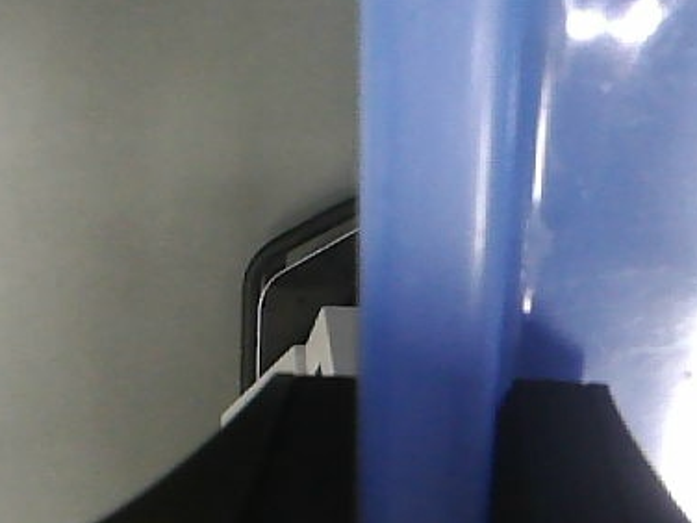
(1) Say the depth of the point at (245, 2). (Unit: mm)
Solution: About 1045 millimetres from the camera.
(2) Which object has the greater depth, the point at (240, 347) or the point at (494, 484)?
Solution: It would be the point at (240, 347).
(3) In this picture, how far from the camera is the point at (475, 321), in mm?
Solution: 104 millimetres, roughly.
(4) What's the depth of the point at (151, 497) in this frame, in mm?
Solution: 86 millimetres or so.
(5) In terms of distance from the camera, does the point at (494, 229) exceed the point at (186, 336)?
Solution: No
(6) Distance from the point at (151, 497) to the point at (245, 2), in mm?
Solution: I'd say 1013 millimetres.
